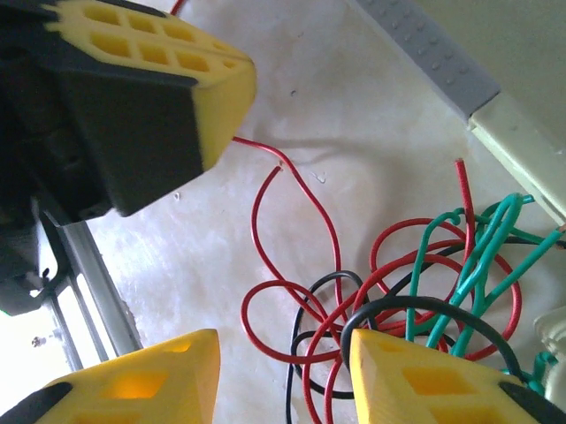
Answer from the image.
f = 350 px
Query: what is distance of the surface at (249, 304) to the camera
No need to be exact. Tell me briefly.
Result: About 21 cm from the camera.
Query: Range to the surface at (536, 350)? No need to be exact. Answer in a sentence.
Result: It's 15 cm away.
Query: Tell me how far it is between the surface at (133, 326) and the surface at (253, 215). No need to be exact. Answer in a sentence.
Result: They're about 14 cm apart.
Query: is the camera less than 10 cm away from the surface at (228, 381)
Reply YES or NO.
Result: NO.
Query: distance between the surface at (536, 350) and the surface at (249, 304)? No need to be exact. Answer in a sentence.
Result: I get 15 cm.
Query: Find the depth of the surface at (324, 373). No need to be exact. Tell me briefly.
Result: Depth: 19 cm.
